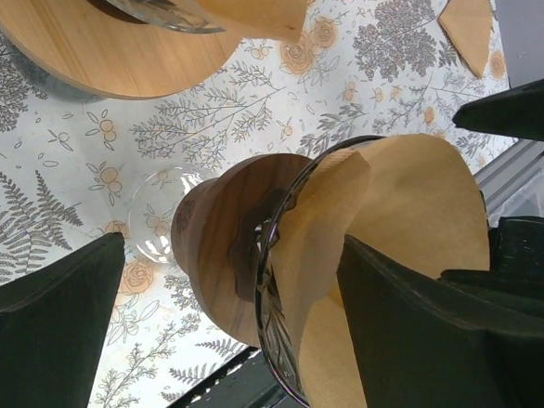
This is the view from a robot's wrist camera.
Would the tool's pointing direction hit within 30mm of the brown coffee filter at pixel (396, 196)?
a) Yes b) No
b
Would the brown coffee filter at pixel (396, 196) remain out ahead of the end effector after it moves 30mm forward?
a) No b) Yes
a
